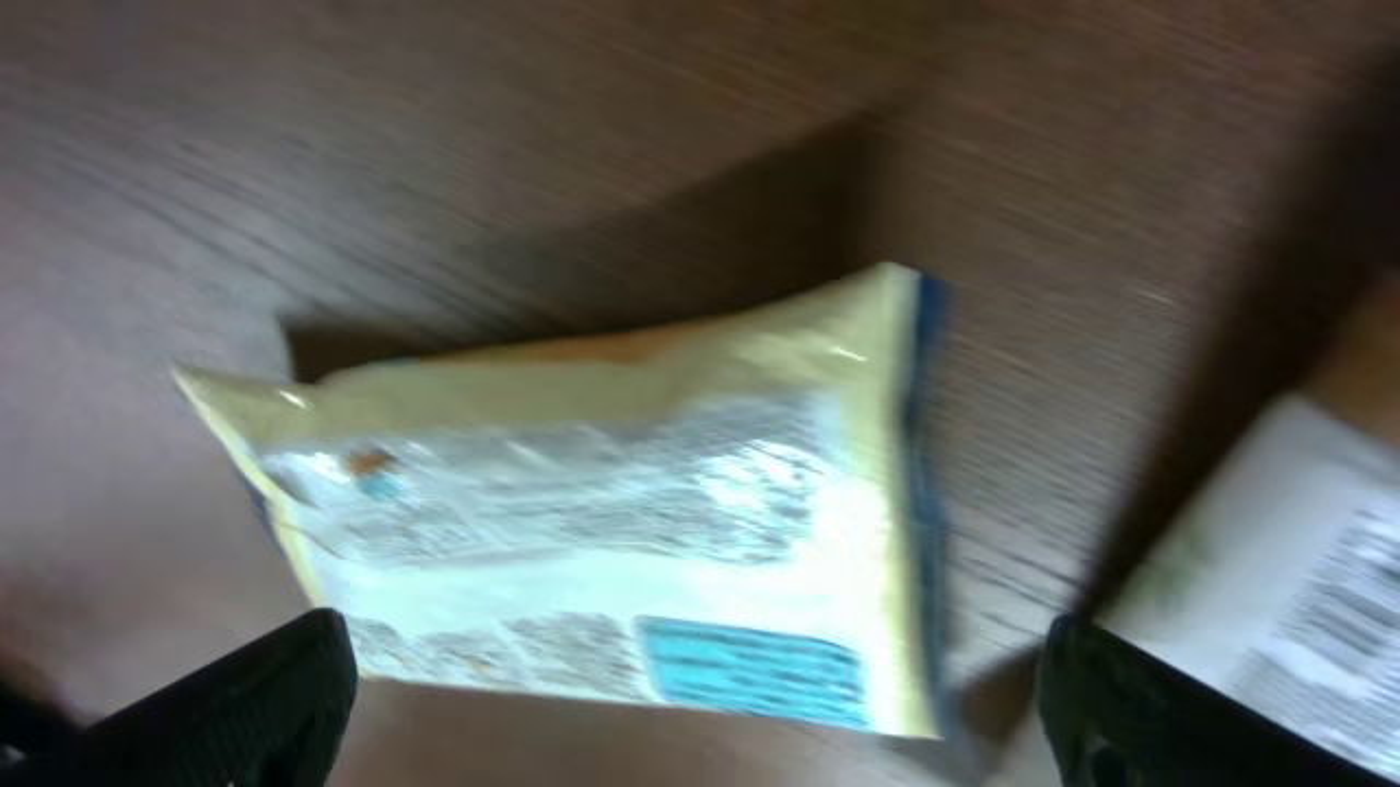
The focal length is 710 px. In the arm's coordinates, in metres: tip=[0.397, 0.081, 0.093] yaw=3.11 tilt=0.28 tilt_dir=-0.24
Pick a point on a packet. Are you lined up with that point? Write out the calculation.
Packet: pixel (600, 517)
Going straight down, the gripper lands at: (771, 462)
Gap right in the image ~ -0.040 m
Gap up in the image ~ -0.020 m
Image right, in the arm's axes = (cos(yaw), sin(yaw)) = (cos(3.11), sin(3.11)) = (-1.000, 0.032)
Image up, in the arm's axes = (-sin(yaw), cos(yaw)) = (-0.032, -1.000)
Move = gap right * image right + gap up * image up = -0.040 * (-1.000, 0.032) + (-0.020) * (-0.032, -1.000) = (0.041, 0.019) m
New position = tip + move = (0.397, 0.081) + (0.041, 0.019) = (0.438, 0.100) m
Distance to move = sqrt(0.041**2 + 0.019**2) = 0.045 m
Lined up (within 0.02 m)? 0.045 >= 0.02, so no
